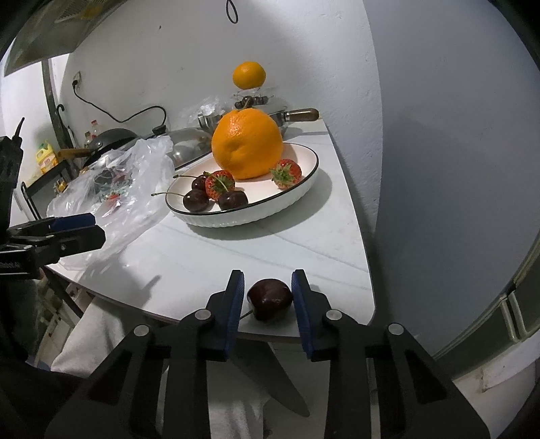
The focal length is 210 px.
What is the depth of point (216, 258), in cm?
17.5
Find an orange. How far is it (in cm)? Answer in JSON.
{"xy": [246, 139], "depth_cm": 22.2}
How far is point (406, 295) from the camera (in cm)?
38.0
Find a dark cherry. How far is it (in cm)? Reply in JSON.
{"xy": [233, 199], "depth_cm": 19.0}
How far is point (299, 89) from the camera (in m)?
0.59
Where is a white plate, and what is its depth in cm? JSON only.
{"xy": [278, 199], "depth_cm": 17.0}
